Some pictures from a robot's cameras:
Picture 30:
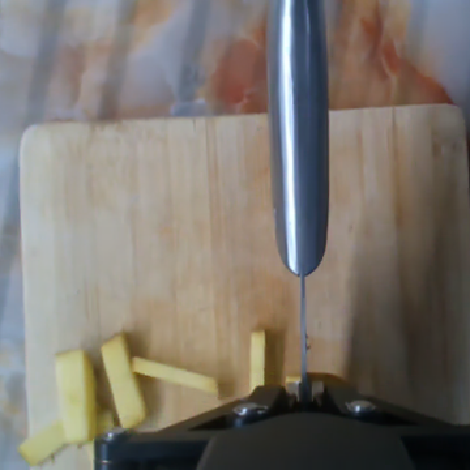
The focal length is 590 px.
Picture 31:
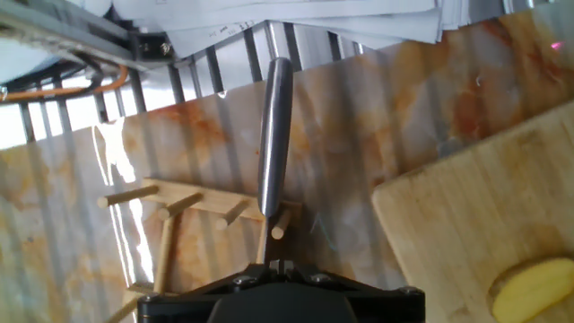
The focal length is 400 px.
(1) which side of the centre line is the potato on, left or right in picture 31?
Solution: right
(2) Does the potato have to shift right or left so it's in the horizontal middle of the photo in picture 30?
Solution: right
